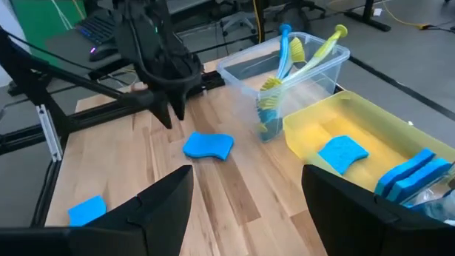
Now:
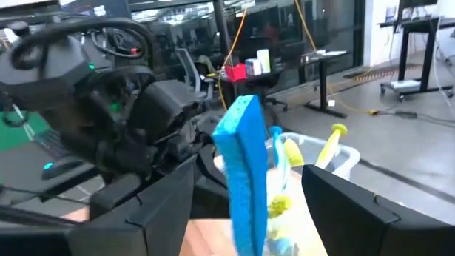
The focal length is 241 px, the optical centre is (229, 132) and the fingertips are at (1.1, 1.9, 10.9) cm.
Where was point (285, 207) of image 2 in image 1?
[273, 86]
